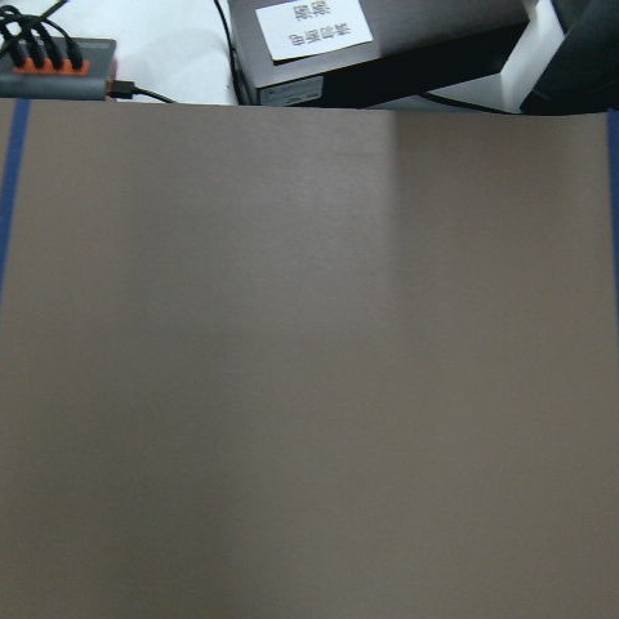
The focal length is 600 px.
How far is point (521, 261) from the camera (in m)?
0.39
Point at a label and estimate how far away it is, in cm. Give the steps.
Pixel: (301, 90)
Edges: (259, 100), (321, 86)
Size in pixels = sqrt((321 - 259)**2 + (100 - 86)**2) = 64 px
Physical size ~ 4.9 cm
Distance = focal length * physical size / size in pixels = 600 * 4.9 / 64 = 45.9 cm
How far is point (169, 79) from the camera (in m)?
0.52
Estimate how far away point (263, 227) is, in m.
0.39
